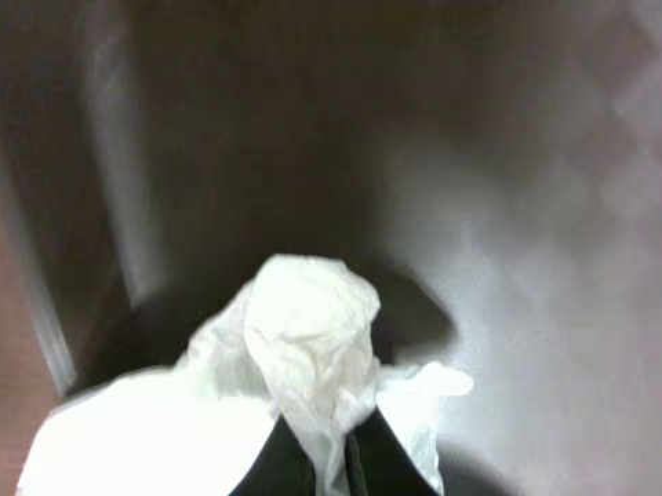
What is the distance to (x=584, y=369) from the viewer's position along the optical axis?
110 millimetres

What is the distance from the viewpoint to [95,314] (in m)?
0.10

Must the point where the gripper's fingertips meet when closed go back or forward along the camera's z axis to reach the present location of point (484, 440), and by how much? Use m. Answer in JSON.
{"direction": "forward", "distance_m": 0.023}

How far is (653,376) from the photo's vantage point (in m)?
0.11

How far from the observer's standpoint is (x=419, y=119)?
8.8cm

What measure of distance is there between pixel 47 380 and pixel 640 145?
146 mm

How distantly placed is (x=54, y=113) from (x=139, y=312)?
0.05 meters

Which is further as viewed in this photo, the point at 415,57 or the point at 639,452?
the point at 639,452

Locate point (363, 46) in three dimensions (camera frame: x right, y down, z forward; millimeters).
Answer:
(6, -38, 83)

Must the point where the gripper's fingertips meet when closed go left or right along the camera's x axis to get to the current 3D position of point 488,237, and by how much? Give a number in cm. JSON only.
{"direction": "right", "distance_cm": 3.5}

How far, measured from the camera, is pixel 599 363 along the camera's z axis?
11.0 centimetres

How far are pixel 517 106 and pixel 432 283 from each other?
0.04m

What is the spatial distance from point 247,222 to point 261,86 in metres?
0.03

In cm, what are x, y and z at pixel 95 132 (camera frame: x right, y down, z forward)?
(-4.7, -2.3, 8.9)

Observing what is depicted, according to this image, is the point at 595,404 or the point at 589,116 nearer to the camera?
the point at 589,116

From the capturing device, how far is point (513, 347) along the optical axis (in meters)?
0.11

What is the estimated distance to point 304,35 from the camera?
0.08m

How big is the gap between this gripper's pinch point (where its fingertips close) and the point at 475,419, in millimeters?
45

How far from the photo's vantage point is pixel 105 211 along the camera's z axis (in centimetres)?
9.5

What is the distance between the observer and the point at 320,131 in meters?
0.09

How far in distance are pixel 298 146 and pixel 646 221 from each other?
77mm

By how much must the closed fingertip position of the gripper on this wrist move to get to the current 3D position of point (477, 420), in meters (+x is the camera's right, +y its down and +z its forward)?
(0.039, 0.011, 0.021)

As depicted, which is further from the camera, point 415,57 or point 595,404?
point 595,404

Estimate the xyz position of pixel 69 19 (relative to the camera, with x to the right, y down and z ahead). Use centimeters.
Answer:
(-4.8, -4.2, 8.1)
